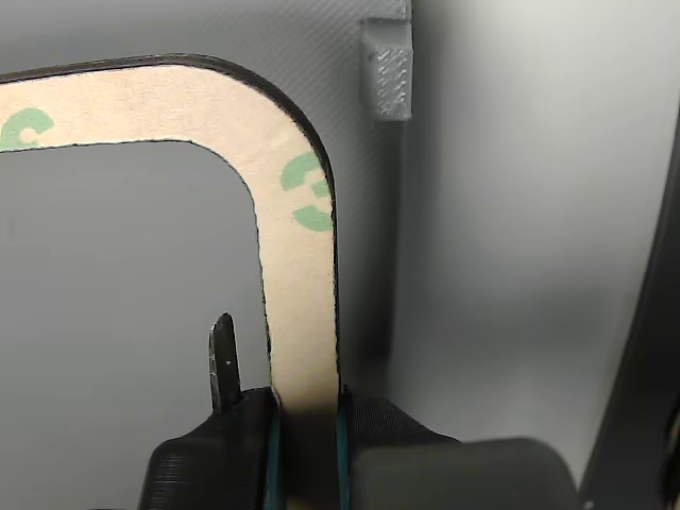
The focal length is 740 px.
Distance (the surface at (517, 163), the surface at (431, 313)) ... 5.5 centimetres
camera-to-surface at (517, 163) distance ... 19.2 centimetres
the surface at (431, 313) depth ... 22.0 centimetres
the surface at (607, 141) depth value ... 18.7 centimetres
